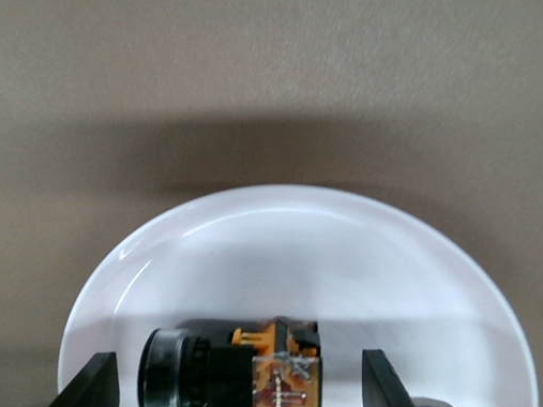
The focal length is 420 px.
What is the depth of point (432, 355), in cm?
16.3
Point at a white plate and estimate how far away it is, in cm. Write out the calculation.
Location: (334, 258)
Endpoints: (68, 323), (517, 323)
Apparent span = 517 - 68 = 449 px
True span: about 17.2 cm
Depth = focal length * true span / apparent span = 420 * 17.2 / 449 = 16.1 cm
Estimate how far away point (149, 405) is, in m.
0.149
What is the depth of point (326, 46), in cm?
14.7
